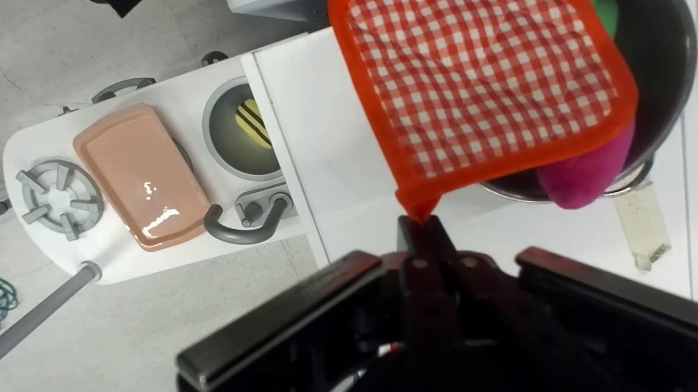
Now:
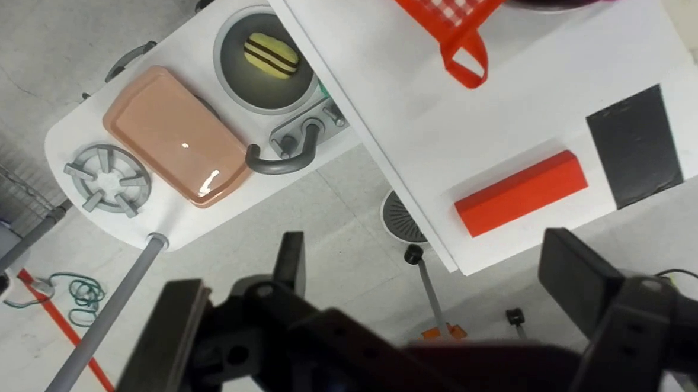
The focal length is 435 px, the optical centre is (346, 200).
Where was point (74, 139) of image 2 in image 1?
[39, 148]
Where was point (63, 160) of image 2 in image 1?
[19, 165]
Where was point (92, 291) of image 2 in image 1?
[5, 297]
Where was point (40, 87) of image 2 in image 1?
[26, 82]
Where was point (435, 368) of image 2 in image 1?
on the gripper
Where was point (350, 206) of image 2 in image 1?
[302, 278]
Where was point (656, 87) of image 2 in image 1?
hidden
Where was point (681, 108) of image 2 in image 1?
hidden
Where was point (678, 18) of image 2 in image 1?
[625, 224]
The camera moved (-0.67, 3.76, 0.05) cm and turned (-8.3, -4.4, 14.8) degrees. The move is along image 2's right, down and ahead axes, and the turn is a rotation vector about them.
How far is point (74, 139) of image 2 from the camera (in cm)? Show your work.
In image 1: (39, 148)
Lens distortion: small
With the camera's turn undone = (39, 148) rotated by (8.3, 4.4, -14.8) degrees = (72, 162)
Disparity in y = 162 - 139 = 23 px
Pixels from centre = 162 - 200 = -38 px
Depth = (focal length * move down - pixels from centre * move ahead) / disparity = (435 * 3.76 - (-38) * 0.05) / 23 = (1635.6 - (-1.9)) / 23 = 1637.5 / 23 = 71.2 cm
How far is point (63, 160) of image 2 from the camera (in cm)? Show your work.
In image 1: (19, 165)
Lens distortion: small
With the camera's turn undone = (19, 165) rotated by (8.3, 4.4, -14.8) degrees = (60, 182)
Disparity in y = 182 - 160 = 22 px
Pixels from centre = 182 - 200 = -18 px
Depth = (focal length * move down - pixels from centre * move ahead) / disparity = (435 * 3.76 - (-18) * 0.05) / 22 = (1635.6 - (-0.9)) / 22 = 1636.5 / 22 = 74.4 cm
